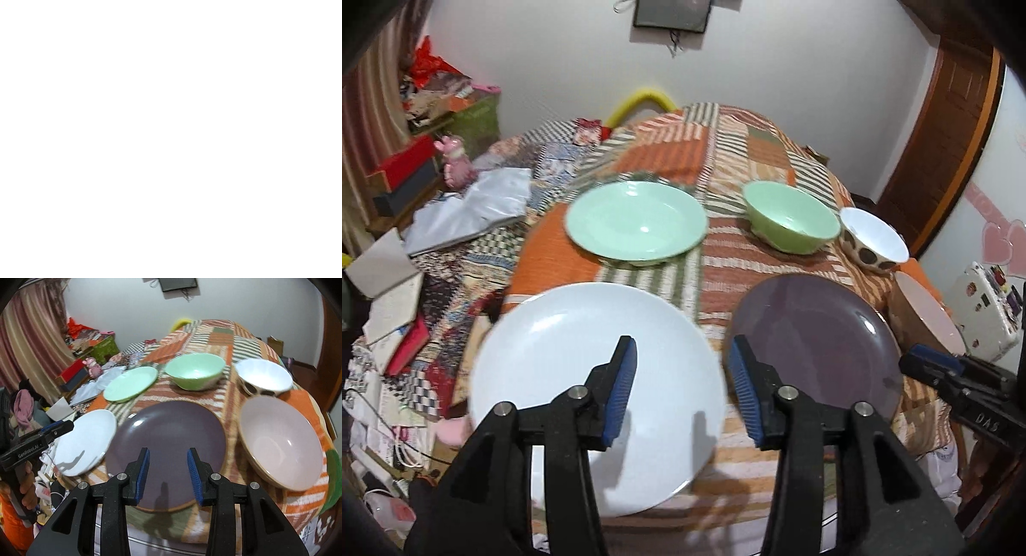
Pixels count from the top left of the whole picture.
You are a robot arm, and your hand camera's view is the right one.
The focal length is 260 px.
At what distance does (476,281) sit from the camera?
424 millimetres

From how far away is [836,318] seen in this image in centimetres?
23.5

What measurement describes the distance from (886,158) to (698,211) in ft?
7.89

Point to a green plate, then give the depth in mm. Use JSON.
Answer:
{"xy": [637, 220], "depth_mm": 336}

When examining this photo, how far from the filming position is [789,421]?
6.5cm

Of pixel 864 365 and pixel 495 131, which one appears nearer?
pixel 864 365

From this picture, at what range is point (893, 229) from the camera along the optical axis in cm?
36.3

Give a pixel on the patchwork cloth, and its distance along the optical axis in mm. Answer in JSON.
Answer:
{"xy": [667, 141], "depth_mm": 548}

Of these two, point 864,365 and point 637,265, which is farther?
point 637,265

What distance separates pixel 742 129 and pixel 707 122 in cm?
9.8

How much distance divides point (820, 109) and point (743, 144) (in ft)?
4.58

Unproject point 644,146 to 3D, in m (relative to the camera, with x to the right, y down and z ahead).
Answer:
(-0.091, -0.295, 0.540)

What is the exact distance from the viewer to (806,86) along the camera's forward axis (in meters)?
1.25

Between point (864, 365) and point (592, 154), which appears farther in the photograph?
point (592, 154)

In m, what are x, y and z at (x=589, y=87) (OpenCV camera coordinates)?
(-0.558, -1.101, 1.168)

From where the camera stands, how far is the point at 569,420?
0.06 meters

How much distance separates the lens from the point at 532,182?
25.46 inches

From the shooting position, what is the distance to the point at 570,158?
819mm

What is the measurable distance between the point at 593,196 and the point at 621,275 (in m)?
0.15
